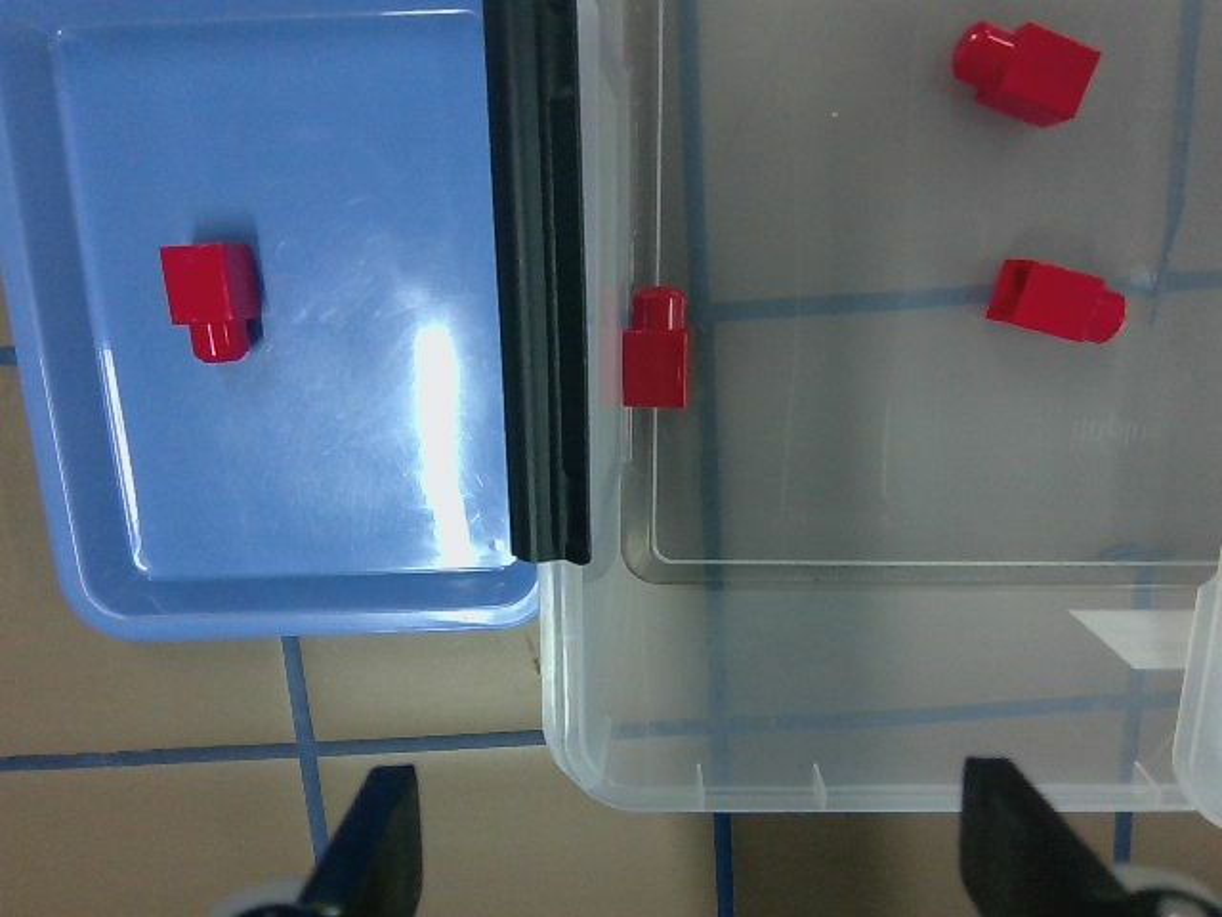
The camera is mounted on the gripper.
The true length of the red block at pixel [210, 277], not its pixel size, is 6 centimetres.
From where the picture was taken, the red block at pixel [210, 277] is about 43 centimetres away.
